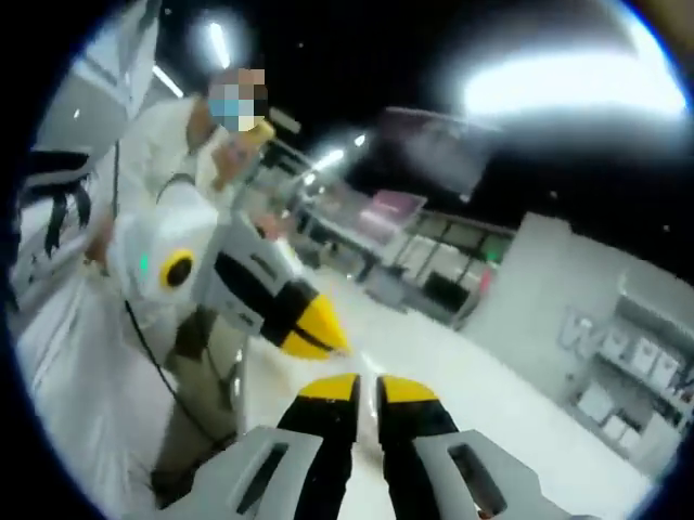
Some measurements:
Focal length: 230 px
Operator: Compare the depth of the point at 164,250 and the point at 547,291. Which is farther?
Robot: The point at 547,291 is more distant.
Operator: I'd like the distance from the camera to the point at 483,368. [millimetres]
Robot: The point at 483,368 sits about 625 millimetres away.
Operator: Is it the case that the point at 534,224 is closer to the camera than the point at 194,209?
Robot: No.
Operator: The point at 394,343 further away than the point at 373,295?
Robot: No.
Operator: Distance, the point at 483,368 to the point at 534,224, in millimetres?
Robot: It's about 2920 millimetres.
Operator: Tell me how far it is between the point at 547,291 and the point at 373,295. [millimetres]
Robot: That's roughly 2627 millimetres.
